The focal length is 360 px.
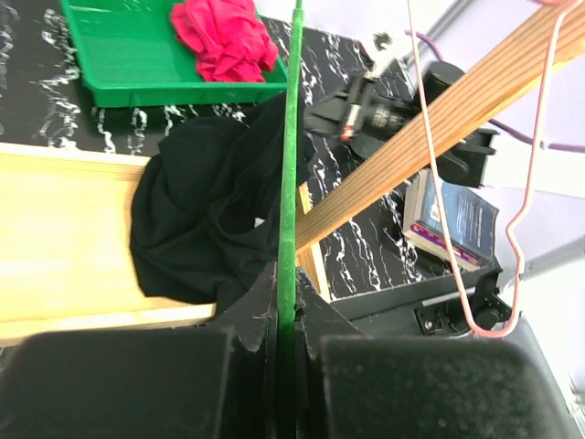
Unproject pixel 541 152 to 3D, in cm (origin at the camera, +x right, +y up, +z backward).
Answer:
(30.9, 8.8, -44.0)

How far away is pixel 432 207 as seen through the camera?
740 millimetres

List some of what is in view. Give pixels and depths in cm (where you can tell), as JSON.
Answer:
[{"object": "t-shirt", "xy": [200, 219], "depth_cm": 51.6}, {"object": "green hanger", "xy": [292, 137]}]

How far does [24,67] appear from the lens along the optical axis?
0.541 meters

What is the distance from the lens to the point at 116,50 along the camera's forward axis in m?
0.629

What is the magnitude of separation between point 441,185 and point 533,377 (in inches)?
31.70

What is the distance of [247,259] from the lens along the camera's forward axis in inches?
19.77

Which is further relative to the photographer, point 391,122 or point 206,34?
point 206,34

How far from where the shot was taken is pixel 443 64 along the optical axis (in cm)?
44.9

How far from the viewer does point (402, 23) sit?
1.018 metres

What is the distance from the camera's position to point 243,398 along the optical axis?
42 millimetres

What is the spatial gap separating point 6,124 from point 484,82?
0.600 meters

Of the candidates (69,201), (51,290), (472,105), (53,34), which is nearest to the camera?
(472,105)

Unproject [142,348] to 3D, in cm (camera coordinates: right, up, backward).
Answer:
(-1.4, -1.2, -3.3)

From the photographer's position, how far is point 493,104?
0.300m

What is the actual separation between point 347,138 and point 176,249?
28.2 centimetres

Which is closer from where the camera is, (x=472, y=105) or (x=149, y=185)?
(x=472, y=105)

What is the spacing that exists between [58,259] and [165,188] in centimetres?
16.2
